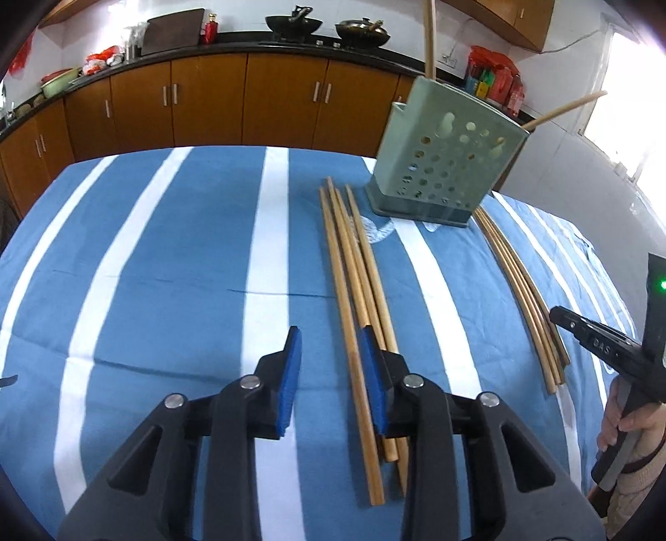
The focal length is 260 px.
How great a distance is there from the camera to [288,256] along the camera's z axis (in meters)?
0.183

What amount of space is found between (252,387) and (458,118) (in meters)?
0.222

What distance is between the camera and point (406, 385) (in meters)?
0.075

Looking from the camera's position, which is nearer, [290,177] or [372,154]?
[290,177]

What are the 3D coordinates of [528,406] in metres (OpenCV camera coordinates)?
(0.154, 0.106, 0.135)

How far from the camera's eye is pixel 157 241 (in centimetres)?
16.5

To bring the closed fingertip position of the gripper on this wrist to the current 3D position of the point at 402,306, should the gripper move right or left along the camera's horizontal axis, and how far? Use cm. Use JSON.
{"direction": "right", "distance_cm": 4.9}

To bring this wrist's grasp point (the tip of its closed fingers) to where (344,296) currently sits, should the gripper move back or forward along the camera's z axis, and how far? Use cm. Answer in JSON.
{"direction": "forward", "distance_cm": 3.6}

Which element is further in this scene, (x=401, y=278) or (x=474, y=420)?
(x=401, y=278)

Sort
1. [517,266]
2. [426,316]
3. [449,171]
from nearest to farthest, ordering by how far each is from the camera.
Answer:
[426,316] < [449,171] < [517,266]

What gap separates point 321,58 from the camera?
84.4 centimetres

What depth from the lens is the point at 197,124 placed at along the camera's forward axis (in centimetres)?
96.6

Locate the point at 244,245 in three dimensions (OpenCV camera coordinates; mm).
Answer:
(-65, -20, 181)

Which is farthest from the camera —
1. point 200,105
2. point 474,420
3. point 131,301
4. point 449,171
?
point 200,105

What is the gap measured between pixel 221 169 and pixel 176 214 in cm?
8.3

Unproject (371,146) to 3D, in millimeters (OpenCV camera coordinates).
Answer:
(210, -686, 1271)

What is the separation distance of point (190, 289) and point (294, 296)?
69 mm

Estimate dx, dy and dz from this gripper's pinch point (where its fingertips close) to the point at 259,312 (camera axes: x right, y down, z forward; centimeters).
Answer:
(-4.4, -1.0, 1.9)

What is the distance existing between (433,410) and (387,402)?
1.5 centimetres

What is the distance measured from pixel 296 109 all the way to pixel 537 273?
1.187m

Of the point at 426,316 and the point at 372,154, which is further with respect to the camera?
the point at 372,154

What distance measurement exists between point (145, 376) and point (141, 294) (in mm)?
57

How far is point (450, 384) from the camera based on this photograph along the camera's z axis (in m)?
0.142

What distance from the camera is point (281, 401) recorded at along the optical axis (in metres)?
0.073

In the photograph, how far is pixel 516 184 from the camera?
147.1cm

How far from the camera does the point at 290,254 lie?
0.606 ft

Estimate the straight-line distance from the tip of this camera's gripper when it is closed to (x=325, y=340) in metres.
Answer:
0.018
